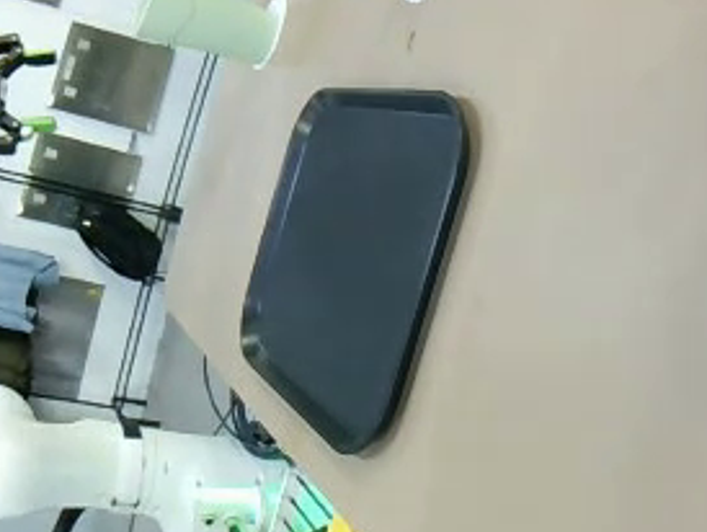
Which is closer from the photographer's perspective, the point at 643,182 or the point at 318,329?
the point at 643,182

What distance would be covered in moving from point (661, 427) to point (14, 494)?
84.8 cm

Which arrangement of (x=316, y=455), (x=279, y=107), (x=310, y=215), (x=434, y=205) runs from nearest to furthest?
(x=434, y=205), (x=316, y=455), (x=310, y=215), (x=279, y=107)

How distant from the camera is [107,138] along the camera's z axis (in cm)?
437.8

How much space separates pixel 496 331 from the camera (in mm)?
537

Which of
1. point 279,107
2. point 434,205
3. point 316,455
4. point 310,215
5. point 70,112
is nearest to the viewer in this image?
point 434,205

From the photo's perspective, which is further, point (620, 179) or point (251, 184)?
point (251, 184)

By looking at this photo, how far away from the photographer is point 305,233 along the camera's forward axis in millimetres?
832

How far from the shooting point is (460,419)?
548mm

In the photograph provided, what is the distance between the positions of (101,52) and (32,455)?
11.753ft

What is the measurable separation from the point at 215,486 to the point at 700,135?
83.9 centimetres

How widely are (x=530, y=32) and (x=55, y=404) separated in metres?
4.31

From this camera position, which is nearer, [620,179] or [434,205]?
[620,179]

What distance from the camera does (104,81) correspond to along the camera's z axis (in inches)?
170.23

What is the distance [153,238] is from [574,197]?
13.357 feet

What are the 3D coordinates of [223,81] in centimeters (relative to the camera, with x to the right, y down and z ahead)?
(-17.8, -25.2, 125.0)

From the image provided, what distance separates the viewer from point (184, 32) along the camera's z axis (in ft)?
3.39

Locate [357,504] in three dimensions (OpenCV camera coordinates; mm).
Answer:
(2, 167, 642)

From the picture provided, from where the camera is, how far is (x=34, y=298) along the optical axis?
4.35 meters

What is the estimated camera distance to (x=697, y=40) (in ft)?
1.44

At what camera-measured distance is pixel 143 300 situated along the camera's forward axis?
459.9 centimetres

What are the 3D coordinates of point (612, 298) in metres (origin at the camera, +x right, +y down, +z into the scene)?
(0.129, 0.015, 0.452)

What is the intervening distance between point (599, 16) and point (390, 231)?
0.23 meters
